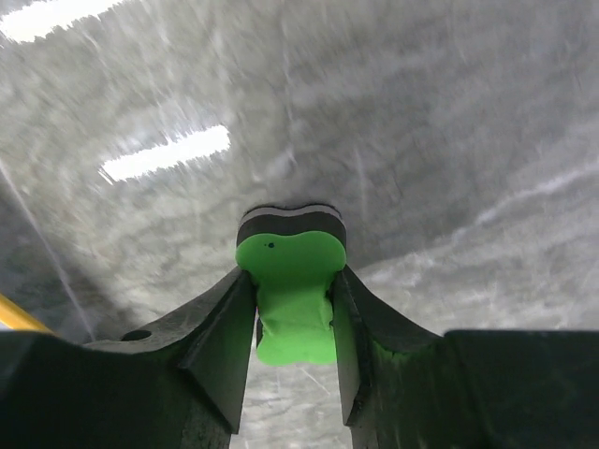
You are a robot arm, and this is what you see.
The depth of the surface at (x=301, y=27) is 0.095 m.
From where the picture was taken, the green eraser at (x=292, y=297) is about 0.135 m away.
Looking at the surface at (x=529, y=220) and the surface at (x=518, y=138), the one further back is the surface at (x=529, y=220).
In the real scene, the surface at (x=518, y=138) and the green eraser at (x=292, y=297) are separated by 0.092 m, point to point.
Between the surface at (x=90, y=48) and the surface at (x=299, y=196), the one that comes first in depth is the surface at (x=90, y=48).
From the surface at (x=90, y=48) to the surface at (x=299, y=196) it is 0.074 m.
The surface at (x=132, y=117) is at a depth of 0.111 m.
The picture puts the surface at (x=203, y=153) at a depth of 0.119 m.
